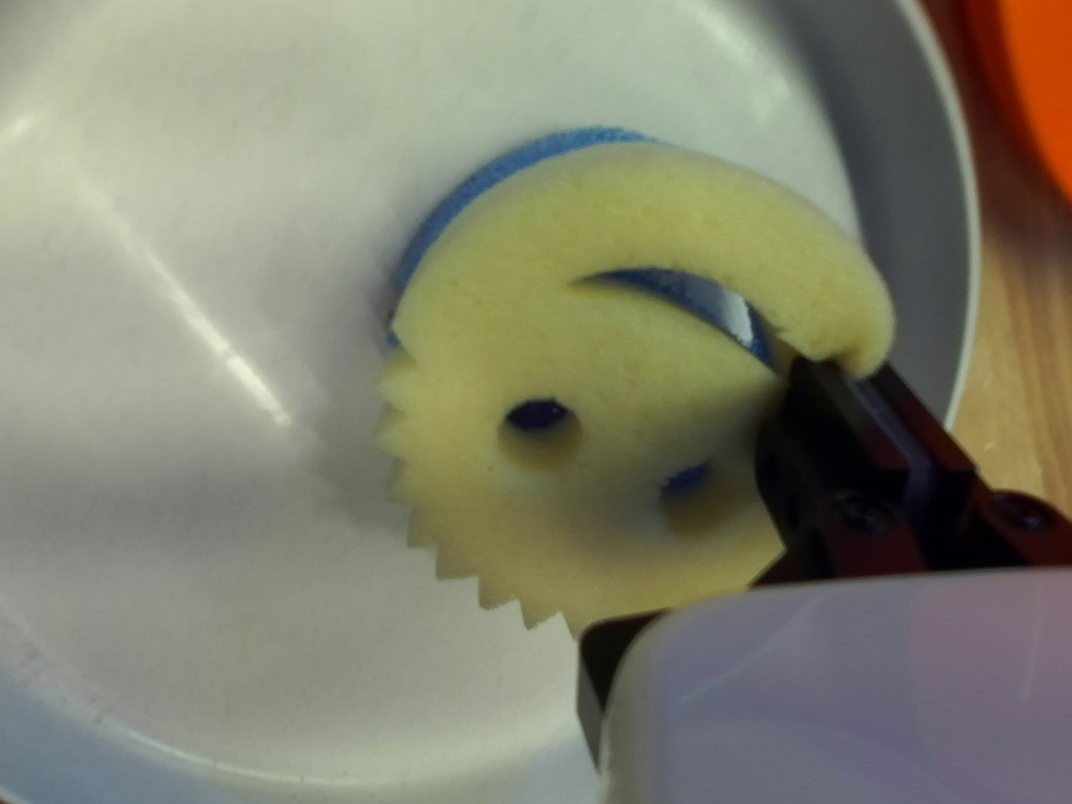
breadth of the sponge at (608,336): 7 cm.
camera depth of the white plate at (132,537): 18 cm.
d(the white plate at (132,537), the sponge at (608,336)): 12 cm.
